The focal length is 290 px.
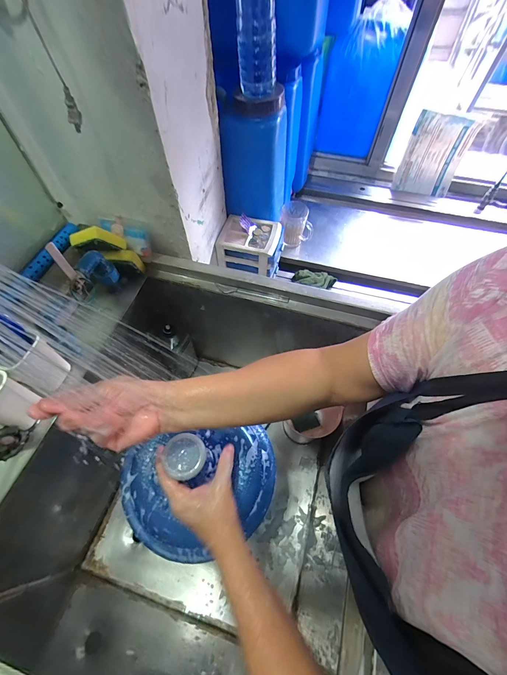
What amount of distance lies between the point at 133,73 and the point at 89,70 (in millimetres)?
68

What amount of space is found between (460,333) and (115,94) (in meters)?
0.541

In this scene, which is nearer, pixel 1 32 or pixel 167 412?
pixel 167 412

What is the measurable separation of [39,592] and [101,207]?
0.765 metres

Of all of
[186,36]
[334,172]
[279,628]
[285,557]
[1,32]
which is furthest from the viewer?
[334,172]

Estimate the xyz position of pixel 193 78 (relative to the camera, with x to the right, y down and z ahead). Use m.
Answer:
(-0.105, -0.451, 0.501)

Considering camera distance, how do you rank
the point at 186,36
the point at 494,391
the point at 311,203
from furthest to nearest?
1. the point at 311,203
2. the point at 186,36
3. the point at 494,391

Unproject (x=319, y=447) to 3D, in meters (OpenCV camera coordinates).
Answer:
(0.190, 0.317, 0.831)

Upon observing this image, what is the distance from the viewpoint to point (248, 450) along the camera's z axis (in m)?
0.472

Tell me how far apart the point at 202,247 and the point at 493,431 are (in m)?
0.665

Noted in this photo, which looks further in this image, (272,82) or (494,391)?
(272,82)

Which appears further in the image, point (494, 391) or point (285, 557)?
point (285, 557)

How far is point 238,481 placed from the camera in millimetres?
448

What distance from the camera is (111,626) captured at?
26.45 inches

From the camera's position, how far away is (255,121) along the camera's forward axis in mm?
691

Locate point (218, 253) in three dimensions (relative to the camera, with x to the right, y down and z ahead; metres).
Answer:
(-0.099, -0.240, 0.823)

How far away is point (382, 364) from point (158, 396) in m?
0.241

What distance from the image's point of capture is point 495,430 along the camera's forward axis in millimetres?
194

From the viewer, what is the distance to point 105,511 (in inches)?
29.43

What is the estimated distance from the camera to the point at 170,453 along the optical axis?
38.3 centimetres

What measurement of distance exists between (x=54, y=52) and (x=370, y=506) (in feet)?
2.286

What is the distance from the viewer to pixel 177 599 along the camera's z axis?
665 millimetres

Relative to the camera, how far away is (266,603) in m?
0.312
